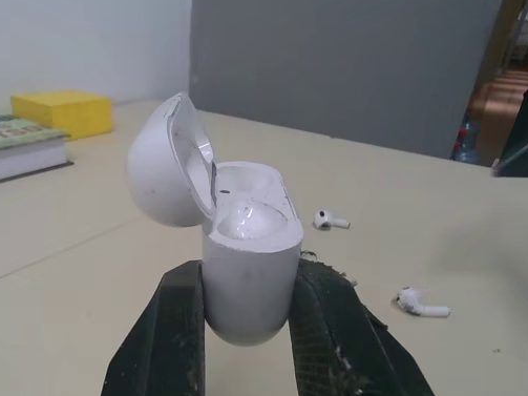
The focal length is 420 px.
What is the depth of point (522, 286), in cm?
28.7
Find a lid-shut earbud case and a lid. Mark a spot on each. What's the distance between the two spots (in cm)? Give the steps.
Lid-shut earbud case: at (238, 202), depth ~ 8.9 cm
Lid: at (171, 158), depth ~ 7.1 cm
Difference in the image plane ~ 1.4 cm
Depth difference = 8.9 - 7.1 = 1.8 cm
Straight-line distance = sqrt(difference in the image plane**2 + depth difference**2) = sqrt(1.4**2 + 1.8**2) = 2.3 cm
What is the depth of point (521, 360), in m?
0.22
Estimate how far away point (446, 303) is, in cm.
26.6
